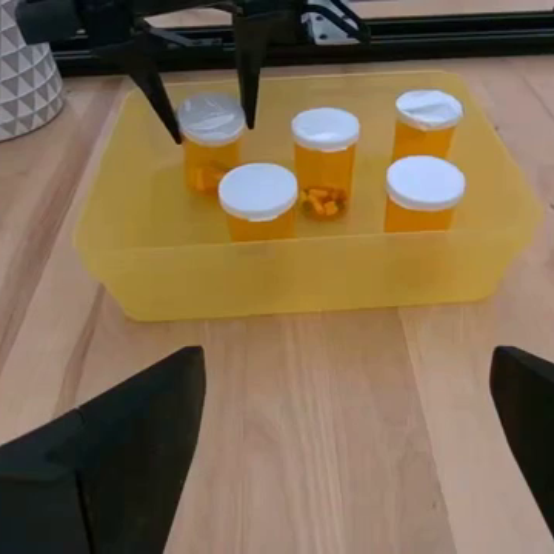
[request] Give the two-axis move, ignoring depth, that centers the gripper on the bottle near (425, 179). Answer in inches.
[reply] right by 2.4 inches and up by 0.4 inches
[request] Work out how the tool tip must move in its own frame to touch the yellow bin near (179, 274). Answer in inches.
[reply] left by 3.0 inches, down by 1.4 inches and forward by 6.1 inches
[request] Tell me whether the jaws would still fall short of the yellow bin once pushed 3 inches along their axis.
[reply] yes
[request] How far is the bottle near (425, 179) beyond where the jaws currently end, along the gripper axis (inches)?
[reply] 7.5 inches
